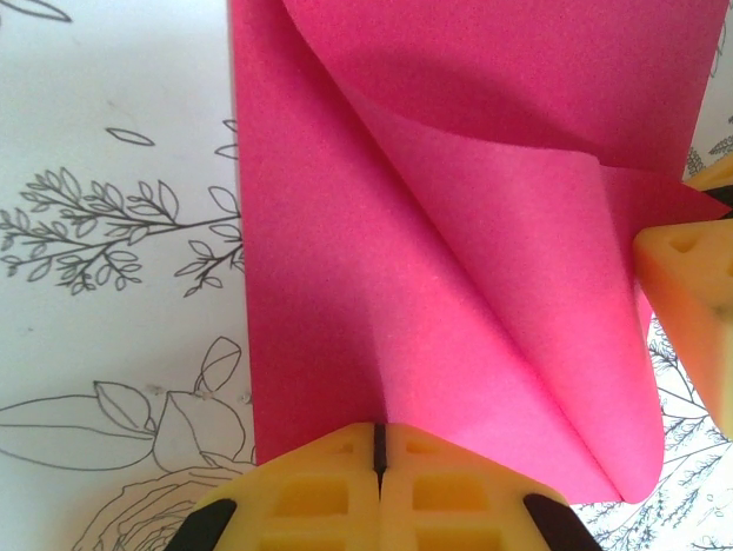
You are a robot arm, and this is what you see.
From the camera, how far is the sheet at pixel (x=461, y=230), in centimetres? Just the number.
8.1
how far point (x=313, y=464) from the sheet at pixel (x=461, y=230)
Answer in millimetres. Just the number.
47
